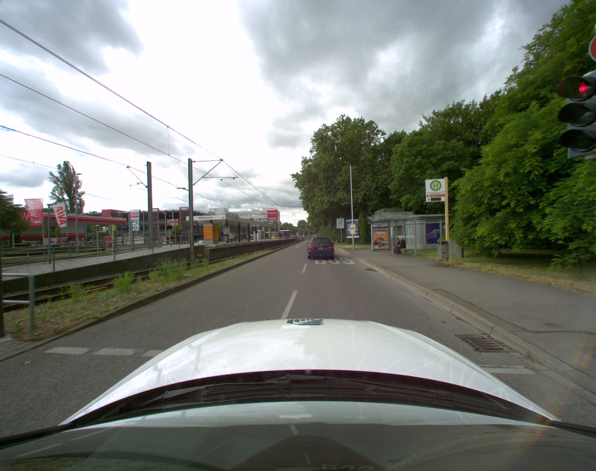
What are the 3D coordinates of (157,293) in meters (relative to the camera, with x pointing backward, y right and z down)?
(-5.58, -3.61, 1.46)

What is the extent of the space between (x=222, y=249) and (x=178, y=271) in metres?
13.7

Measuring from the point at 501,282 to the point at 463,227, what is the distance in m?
5.95

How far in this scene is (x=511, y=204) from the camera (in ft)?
24.4

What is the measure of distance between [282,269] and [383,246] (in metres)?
10.4

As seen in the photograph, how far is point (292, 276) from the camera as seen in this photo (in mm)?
8403

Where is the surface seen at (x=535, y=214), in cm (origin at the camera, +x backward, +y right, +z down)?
(-701, 734, -61)

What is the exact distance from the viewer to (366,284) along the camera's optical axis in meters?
6.99

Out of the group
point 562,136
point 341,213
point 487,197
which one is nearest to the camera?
point 562,136

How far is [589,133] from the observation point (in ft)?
8.29

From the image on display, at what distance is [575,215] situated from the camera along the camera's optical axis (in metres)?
5.41

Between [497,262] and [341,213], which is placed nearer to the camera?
[497,262]

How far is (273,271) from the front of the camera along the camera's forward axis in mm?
9779

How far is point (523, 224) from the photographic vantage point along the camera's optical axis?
23.9ft

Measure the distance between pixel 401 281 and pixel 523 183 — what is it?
4.91 metres

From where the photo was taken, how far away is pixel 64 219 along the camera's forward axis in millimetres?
31996

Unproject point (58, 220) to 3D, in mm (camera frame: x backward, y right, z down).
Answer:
(-31341, -34243, -1855)

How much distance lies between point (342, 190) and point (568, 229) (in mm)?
28905

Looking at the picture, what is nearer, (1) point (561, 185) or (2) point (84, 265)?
(1) point (561, 185)

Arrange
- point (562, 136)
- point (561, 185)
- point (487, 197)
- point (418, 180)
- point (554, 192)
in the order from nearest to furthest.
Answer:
point (562, 136), point (561, 185), point (554, 192), point (487, 197), point (418, 180)

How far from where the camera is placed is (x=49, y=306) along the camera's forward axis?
488 centimetres

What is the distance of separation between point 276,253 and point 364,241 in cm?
1761

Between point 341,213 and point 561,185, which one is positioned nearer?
point 561,185
